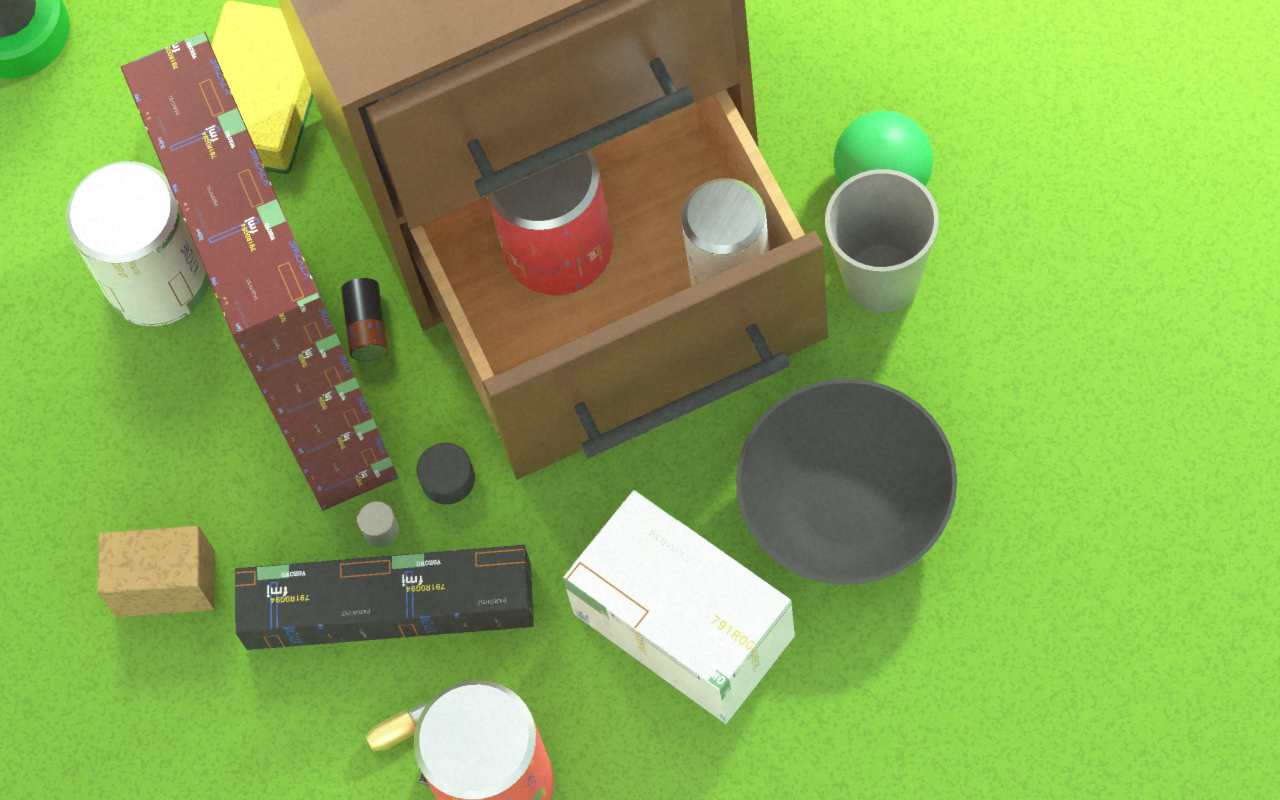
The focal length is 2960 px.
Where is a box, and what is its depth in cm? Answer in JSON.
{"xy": [680, 606], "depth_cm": 183.2}
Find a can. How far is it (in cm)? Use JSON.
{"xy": [555, 227], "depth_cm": 189.0}
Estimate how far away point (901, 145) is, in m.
1.953
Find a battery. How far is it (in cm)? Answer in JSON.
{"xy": [364, 319], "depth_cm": 197.8}
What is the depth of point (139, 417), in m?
1.992
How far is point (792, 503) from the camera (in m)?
1.926
